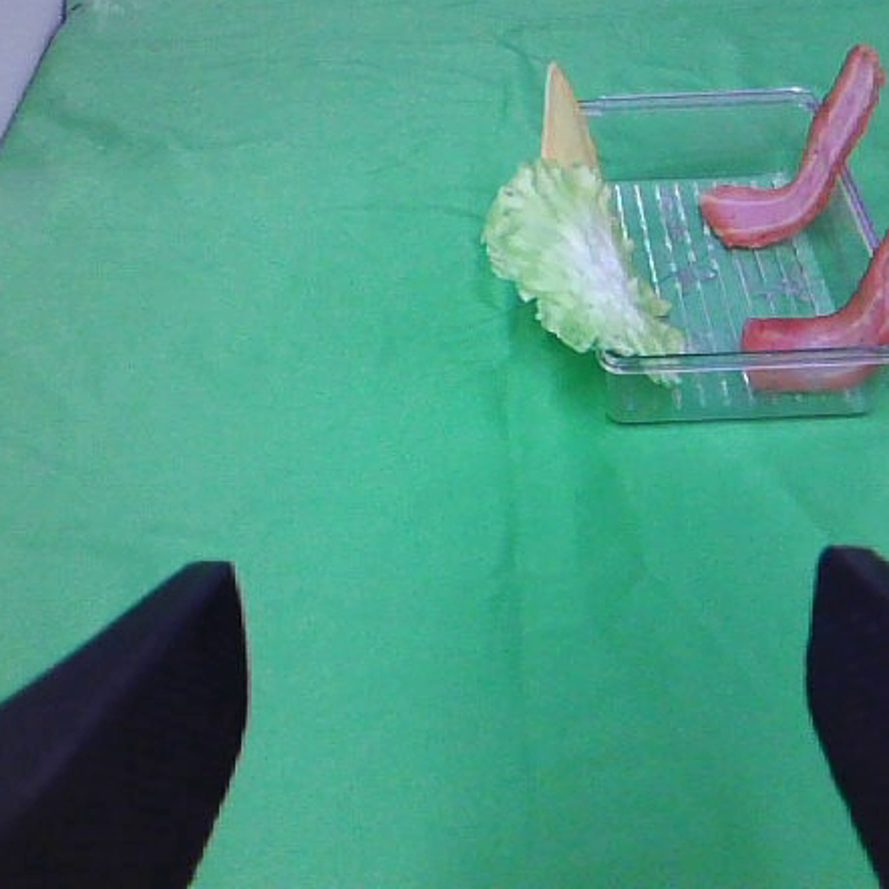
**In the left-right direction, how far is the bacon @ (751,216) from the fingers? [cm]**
13 centimetres right, more or less.

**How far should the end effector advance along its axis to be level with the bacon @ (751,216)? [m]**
About 0.42 metres.

